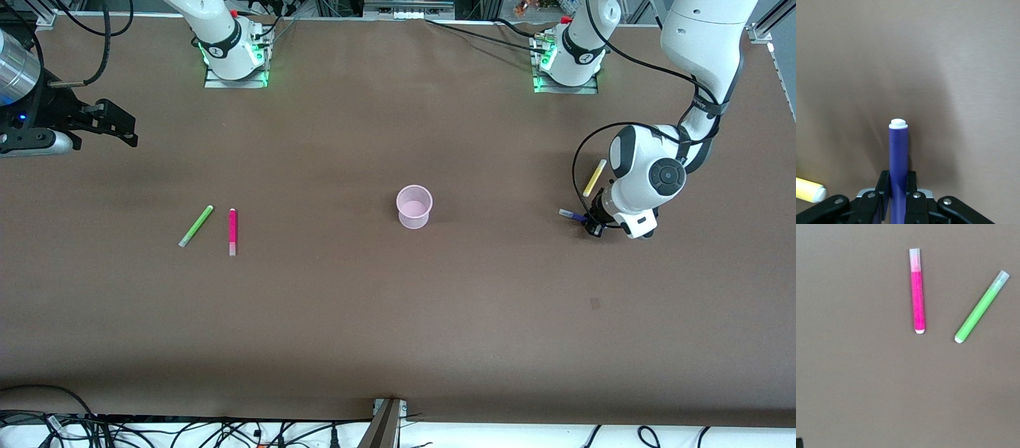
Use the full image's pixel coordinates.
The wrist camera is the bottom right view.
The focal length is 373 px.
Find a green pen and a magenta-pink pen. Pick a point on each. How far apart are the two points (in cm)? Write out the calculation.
Green pen: at (980, 306), depth ≈ 58.2 cm
Magenta-pink pen: at (917, 290), depth ≈ 57.9 cm
Gap in the image plane ≈ 10.2 cm
Depth gap = 58.2 - 57.9 = 0.3 cm
Straight-line distance = √(gap in the image plane² + depth gap²) = √(10.2² + 0.3²) = 10.2 cm
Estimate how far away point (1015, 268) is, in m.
0.58
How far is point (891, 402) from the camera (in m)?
0.62
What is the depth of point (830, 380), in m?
0.61
